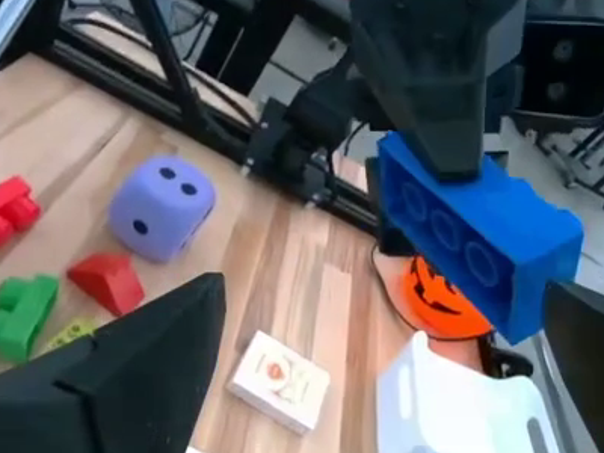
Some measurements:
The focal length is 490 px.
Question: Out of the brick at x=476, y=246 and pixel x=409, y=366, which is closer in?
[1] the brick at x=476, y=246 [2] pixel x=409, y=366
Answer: [1]

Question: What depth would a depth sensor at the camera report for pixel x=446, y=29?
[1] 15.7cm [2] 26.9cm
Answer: [1]

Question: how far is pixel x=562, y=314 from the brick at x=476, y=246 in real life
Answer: 2.5cm

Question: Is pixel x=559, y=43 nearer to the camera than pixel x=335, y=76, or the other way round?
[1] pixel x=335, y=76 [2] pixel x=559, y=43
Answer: [2]

